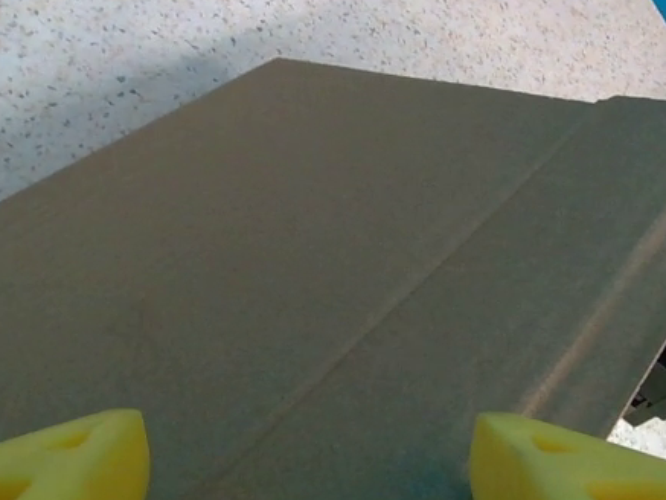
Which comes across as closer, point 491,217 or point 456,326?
point 456,326

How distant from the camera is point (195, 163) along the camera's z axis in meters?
0.21

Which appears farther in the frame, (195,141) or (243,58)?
(243,58)

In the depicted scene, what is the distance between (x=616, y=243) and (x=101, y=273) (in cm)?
13.5

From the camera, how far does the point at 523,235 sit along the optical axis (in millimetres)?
148

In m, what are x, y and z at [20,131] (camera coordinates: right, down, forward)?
(-0.148, -0.056, 0.269)

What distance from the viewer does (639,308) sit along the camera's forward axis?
125 millimetres

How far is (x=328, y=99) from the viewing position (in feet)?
0.78

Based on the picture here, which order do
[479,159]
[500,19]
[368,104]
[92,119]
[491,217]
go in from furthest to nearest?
[500,19] > [92,119] > [368,104] > [479,159] > [491,217]

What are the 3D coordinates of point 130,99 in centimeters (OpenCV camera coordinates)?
(-10.5, -7.8, 29.8)

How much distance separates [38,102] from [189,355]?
20.3 cm

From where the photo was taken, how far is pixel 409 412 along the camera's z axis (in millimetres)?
114

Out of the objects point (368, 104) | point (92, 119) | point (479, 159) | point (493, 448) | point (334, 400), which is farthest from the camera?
point (92, 119)

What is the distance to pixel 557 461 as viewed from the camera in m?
0.07

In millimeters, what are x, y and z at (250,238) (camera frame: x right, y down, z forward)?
(-23, -3, 168)

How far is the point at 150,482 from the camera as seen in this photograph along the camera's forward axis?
0.11 m

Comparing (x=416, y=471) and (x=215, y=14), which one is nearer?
(x=416, y=471)

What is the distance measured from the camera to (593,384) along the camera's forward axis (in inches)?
4.42

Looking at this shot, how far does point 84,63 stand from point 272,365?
0.23 m

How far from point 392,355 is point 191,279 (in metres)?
0.06

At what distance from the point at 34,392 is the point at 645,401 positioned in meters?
0.17

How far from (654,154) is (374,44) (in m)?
0.25

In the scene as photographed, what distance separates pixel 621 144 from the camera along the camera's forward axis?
0.17 m
